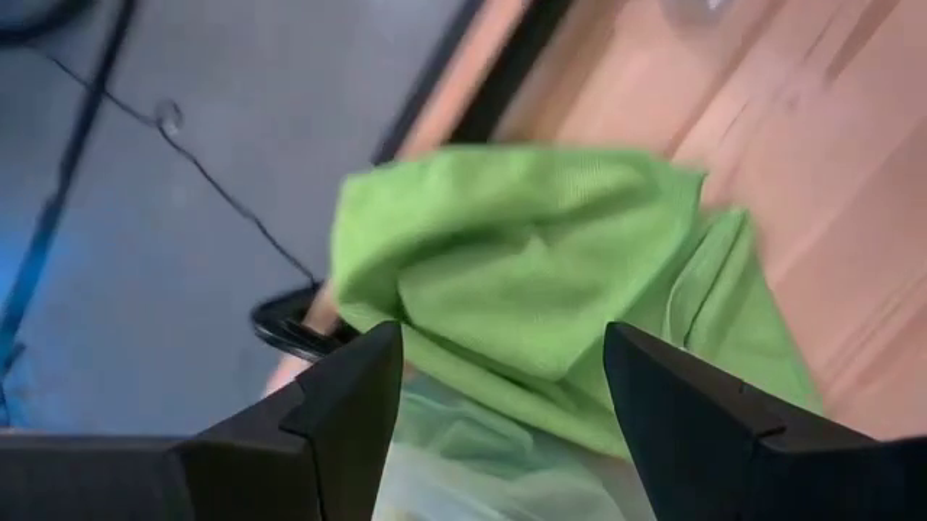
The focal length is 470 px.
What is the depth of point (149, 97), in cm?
137.9
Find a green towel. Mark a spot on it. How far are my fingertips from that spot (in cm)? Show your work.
Where the fingertips would meet: pixel (510, 346), depth ≈ 11.0 cm
Green towel: pixel (510, 246), depth ≈ 27.4 cm
Forward = object depth - fingertip depth = 27.4 - 11.0 = 16.4 cm
Right of the fingertips ≈ 1.6 cm
Down from the fingertips ≈ -2.9 cm
Total distance = sqrt(forward^2 + right^2 + down^2) = sqrt(16.4^2 + 1.6^2 + (-2.9)^2) = 16.7 cm
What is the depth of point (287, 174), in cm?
129.4
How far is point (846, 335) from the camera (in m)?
0.255
